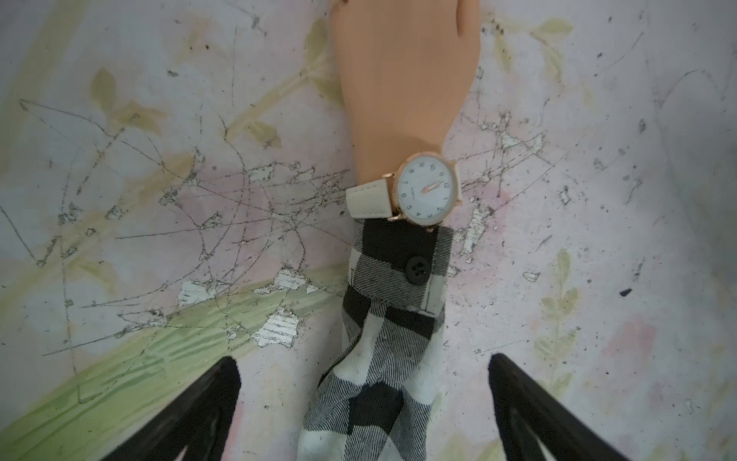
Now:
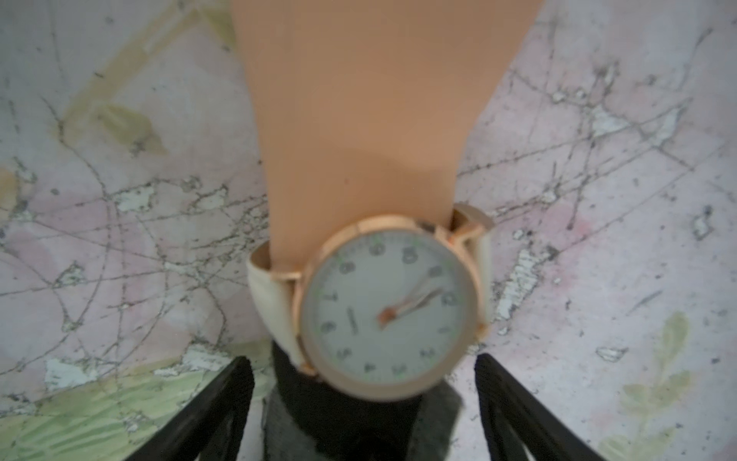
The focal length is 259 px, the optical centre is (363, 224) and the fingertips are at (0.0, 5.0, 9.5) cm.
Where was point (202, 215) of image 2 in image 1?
[298, 184]
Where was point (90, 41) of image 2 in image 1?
[250, 88]
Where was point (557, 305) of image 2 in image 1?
[497, 243]
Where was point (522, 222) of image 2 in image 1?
[473, 192]
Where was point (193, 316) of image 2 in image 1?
[285, 249]
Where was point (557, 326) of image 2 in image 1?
[498, 257]
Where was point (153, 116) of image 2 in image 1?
[278, 128]
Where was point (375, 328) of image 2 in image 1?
[420, 196]
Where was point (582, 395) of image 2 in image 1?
[519, 306]
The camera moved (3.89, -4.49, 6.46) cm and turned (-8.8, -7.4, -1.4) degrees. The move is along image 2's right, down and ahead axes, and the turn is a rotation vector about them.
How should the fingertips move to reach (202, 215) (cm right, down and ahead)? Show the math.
Match in image 1: (298, 184)
Lens distortion: small
With the camera's turn undone = (298, 184) rotated by (8.8, 7.4, 1.4) degrees = (332, 142)
Disparity in x = 332 - 202 = 130 px
Pixels from centre = 332 - 363 = -31 px
Depth = (focal length · move right - pixels from centre · move ahead) / disparity = (259 · 3.89 - (-31) · 6.46) / 130 = (1007.51 - (-200.26)) / 130 = 1207.77 / 130 = 9.3 cm
Right of the camera = (x - centre x) · depth / focal length = (202 - 363) · 9.3 / 259 = -5.8 cm
Down from the camera = (y - centre y) · depth / focal length = (215 - 224) · 9.3 / 259 = -0.3 cm
From the fingertips = (right, down, depth) - fingertips = (-5.8, -0.3, 9.3) - (0.0, 5.0, 9.5) = (-5.8, -5.3, -0.2) cm
Would closing now pinch that exact spot? no
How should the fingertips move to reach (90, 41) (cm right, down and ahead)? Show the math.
Match in image 1: (250, 88)
Lens distortion: small
With the camera's turn undone = (250, 88) rotated by (8.8, 7.4, 1.4) degrees = (283, 38)
Disparity in x = 283 - 90 = 193 px
Pixels from centre = 283 - 363 = -80 px
Depth = (focal length · move right - pixels from centre · move ahead) / disparity = (259 · 3.89 - (-80) · 6.46) / 193 = (1007.51 - (-516.8)) / 193 = 1524.31 / 193 = 7.9 cm
Right of the camera ≈ -8.4 cm
Down from the camera ≈ -5.3 cm
From the fingertips = (right, down, depth) - fingertips = (-8.4, -5.3, 7.9) - (0.0, 5.0, 9.5) = (-8.4, -10.3, -1.6) cm
Would closing now pinch that exact spot? no
